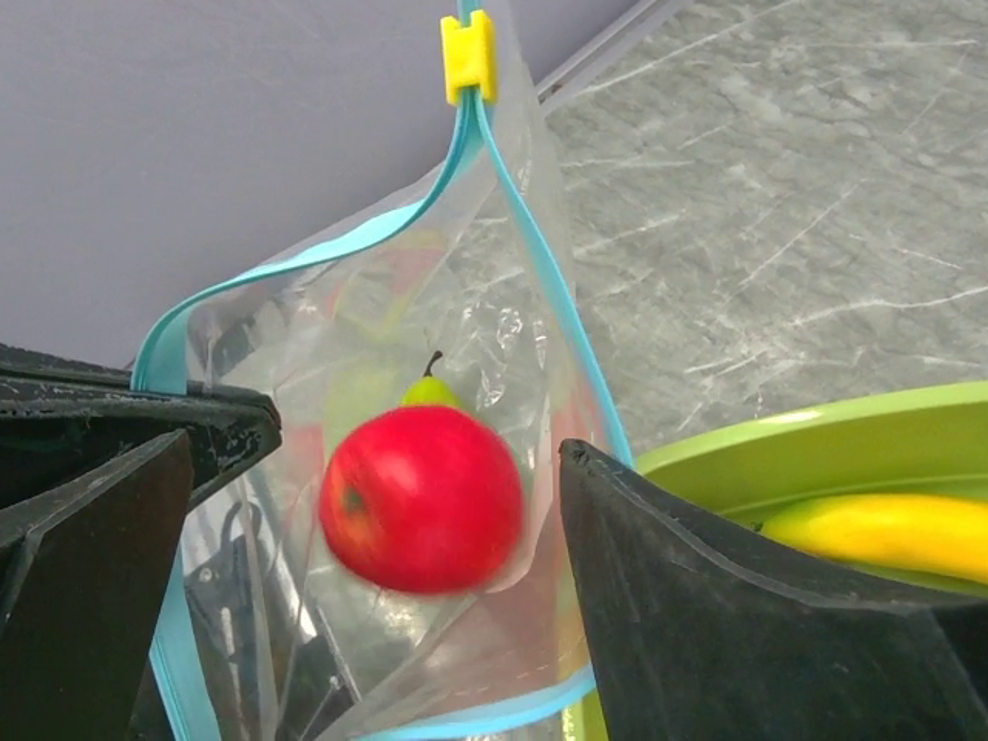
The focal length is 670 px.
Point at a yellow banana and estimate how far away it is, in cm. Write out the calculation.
Position in the image: (931, 533)
Edges: (898, 567), (911, 494)
Apparent span = √((911 − 898)² + (567 − 494)²) = 74 px
Actual span ≈ 3.1 cm
Depth = focal length × actual span / apparent span = 670 × 3.1 / 74 = 28.1 cm
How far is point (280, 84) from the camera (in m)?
0.44
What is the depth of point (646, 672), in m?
0.10
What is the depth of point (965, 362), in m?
0.31
